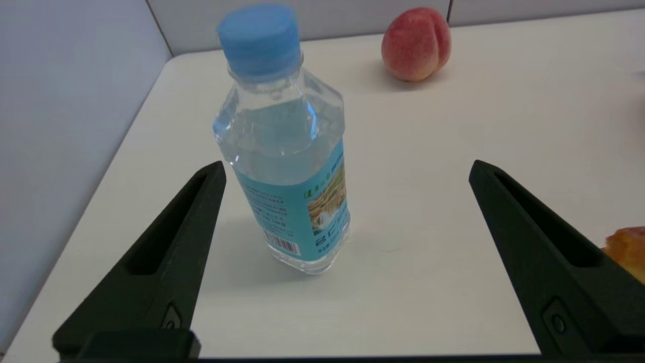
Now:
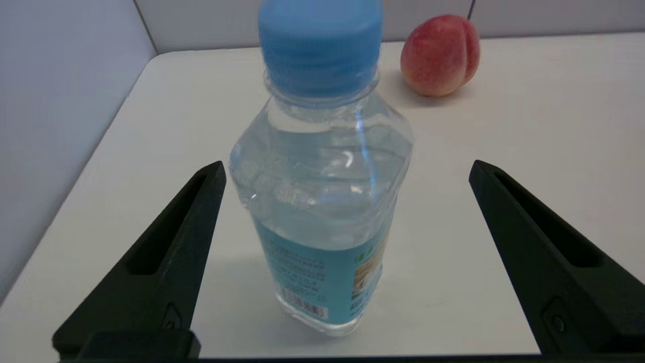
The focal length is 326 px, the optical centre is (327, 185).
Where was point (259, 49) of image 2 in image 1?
hidden
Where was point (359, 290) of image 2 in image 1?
[318, 227]
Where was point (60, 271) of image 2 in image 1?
[100, 232]
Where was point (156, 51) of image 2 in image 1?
[172, 55]
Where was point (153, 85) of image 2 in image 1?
[169, 84]
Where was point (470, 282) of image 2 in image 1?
[427, 232]
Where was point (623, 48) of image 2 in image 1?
[598, 28]
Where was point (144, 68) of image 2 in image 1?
[161, 71]
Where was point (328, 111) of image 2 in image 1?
[269, 85]
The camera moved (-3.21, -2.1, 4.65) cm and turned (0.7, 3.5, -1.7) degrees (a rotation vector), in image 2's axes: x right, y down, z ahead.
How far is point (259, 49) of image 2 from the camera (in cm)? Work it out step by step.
Same point in image 1: hidden, so can't triangulate
Depth by eye ~ 42.1 cm
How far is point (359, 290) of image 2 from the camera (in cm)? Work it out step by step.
Same point in image 1: (318, 227)
Lens distortion: small
With the camera's turn undone = (318, 227) rotated by (-0.7, -3.5, 1.7) degrees = (297, 231)
Shift in x = 297 - 359 = -62 px
Pixels from centre = 297 - 327 = -30 px
Depth = (focal length * move right - pixels from centre * move ahead) / shift = (326 * (-3.21) - (-30) * 4.65) / (-62) = (-1046.46 - (-139.5)) / (-62) = -906.96 / (-62) = 14.6 cm
